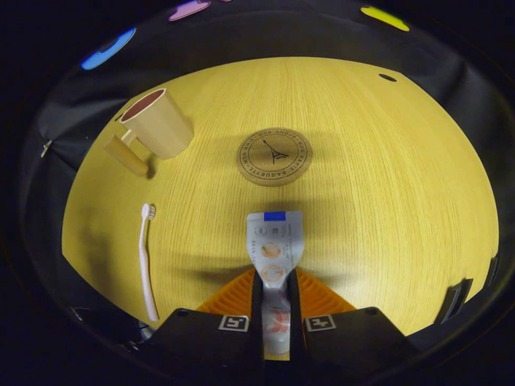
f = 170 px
[INFO] sensor-to-soft toothpaste tube distance: 13cm
[INFO] estimated width of the round cork-like coaster: 9cm
[INFO] the smooth beige handled cup near column 155, row 121 / the round cork-like coaster near column 274, row 153 distance: 17cm
